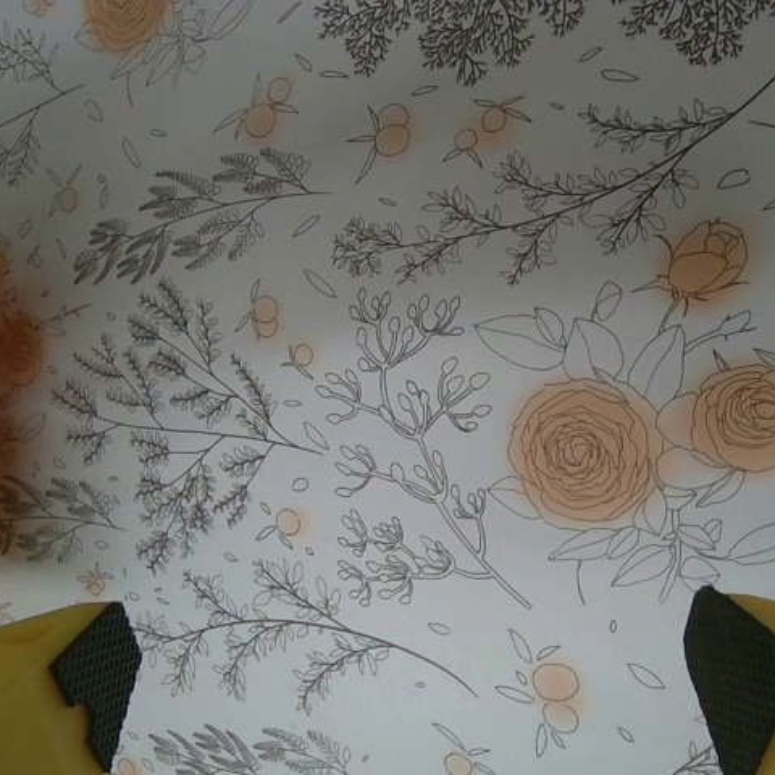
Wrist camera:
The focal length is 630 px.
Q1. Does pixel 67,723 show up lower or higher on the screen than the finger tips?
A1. lower

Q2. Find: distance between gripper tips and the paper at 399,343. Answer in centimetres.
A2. 10.5

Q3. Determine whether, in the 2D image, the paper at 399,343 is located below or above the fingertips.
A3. above

